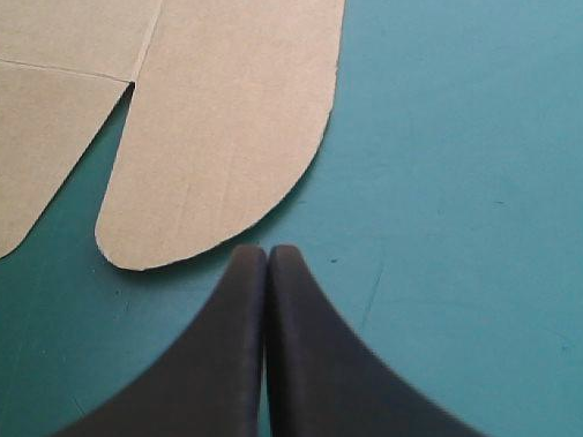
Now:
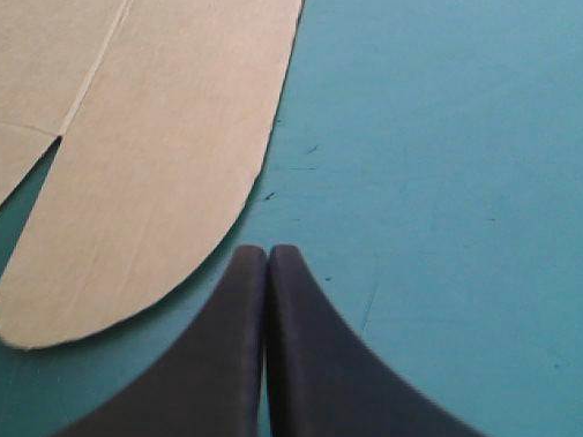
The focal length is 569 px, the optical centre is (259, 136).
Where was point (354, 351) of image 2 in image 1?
on the gripper
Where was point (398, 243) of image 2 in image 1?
[405, 225]
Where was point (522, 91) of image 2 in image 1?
[532, 71]
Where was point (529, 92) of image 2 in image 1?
[539, 72]
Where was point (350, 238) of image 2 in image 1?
[356, 219]
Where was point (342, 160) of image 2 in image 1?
[348, 141]
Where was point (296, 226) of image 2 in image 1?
[301, 207]
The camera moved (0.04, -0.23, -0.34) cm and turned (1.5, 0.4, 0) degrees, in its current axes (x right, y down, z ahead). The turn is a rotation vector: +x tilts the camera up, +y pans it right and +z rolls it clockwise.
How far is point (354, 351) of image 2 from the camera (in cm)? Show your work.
Match in image 1: it moves with the camera, so can't triangulate
Depth ~ 8.0 cm
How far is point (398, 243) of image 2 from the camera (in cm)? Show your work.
Match in image 1: (405, 225)
Lens distortion: small
Corrected for the turn = (405, 225) rotated by (-1.5, -0.4, 0) degrees = (401, 240)
Shift in x = 401 - 398 = 3 px, too small to triangulate
Depth ~ 24.7 cm
